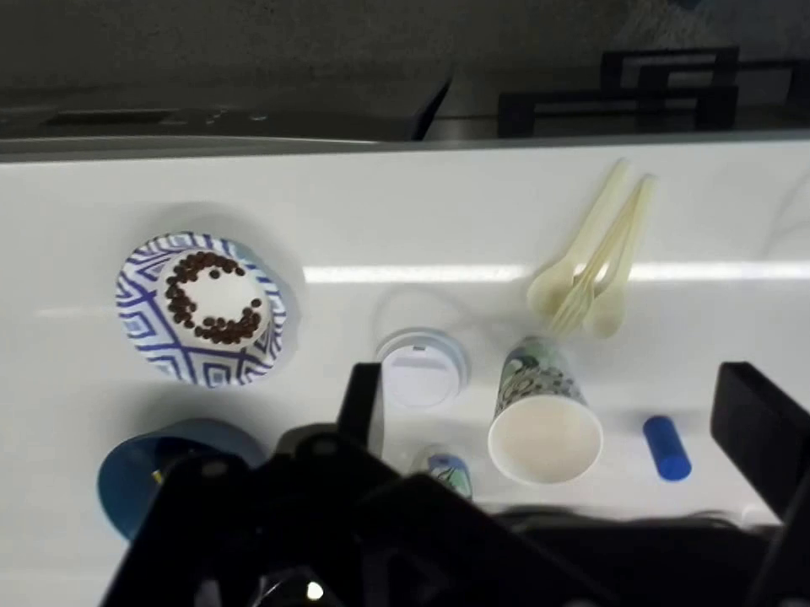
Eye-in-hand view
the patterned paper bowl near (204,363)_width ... 147 mm.
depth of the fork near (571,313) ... 542 mm.
